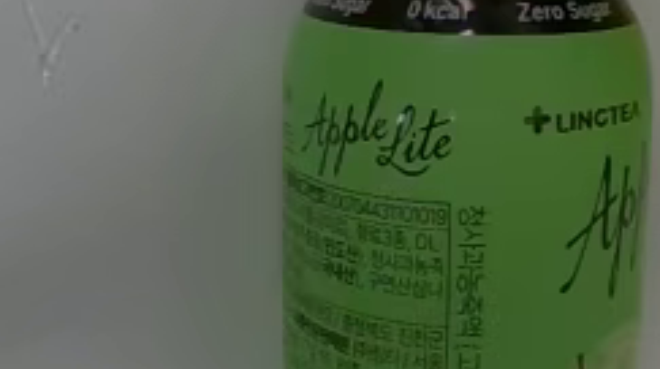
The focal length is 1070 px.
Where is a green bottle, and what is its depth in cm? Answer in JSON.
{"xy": [468, 147], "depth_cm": 15.6}
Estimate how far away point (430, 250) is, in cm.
15.9
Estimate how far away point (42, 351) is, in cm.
19.9
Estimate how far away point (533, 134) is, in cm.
15.7
